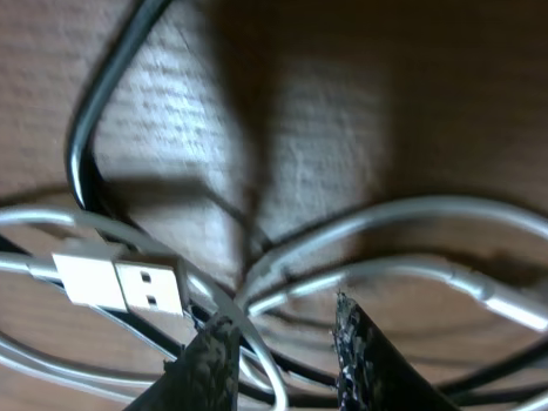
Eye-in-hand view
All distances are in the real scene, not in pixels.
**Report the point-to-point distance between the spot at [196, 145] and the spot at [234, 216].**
About 2.0 centimeters

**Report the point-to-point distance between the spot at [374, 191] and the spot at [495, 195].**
About 2.5 centimeters

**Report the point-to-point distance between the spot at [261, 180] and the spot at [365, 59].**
About 3.1 centimeters

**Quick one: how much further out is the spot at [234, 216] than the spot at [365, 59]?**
About 2.7 centimeters

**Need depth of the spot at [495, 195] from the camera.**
About 7.8 centimeters

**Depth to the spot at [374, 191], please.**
About 8.0 centimeters

